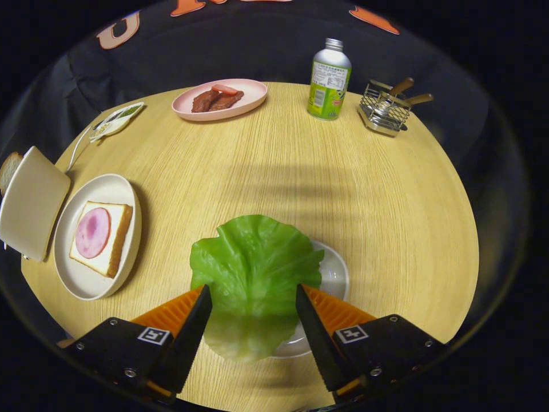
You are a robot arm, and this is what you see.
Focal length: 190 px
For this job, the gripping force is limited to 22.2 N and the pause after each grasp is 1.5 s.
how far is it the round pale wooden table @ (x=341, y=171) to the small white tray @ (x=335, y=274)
15.5 cm

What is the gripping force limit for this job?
22.2 N

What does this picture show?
A two-jawed gripper reaches over a round light wooden table with a green lettuce leaf between its jaws, surrounded by plates of food, a bottle and a small wire basket.

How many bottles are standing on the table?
One

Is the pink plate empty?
No, it isn't

